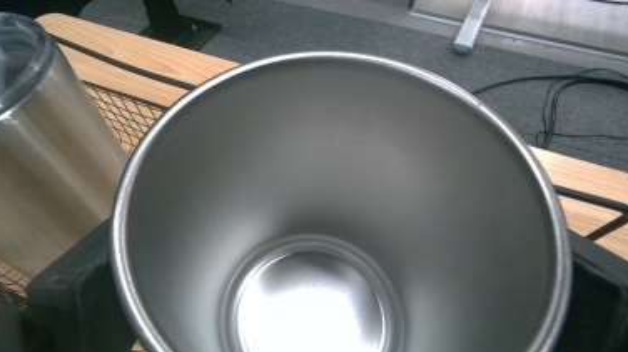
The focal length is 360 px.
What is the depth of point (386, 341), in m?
0.103
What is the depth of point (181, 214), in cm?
8.6
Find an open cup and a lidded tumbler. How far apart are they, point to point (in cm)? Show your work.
Open cup: at (339, 242), depth ≈ 11.8 cm
Lidded tumbler: at (12, 159), depth ≈ 13.7 cm
Difference in the image plane ≈ 12.6 cm
Depth difference = 13.7 - 11.8 = 1.9 cm
Distance = sqrt(difference in the image plane^2 + depth difference^2) = sqrt(12.6^2 + 1.9^2) = 12.7 cm
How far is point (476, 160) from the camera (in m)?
0.081
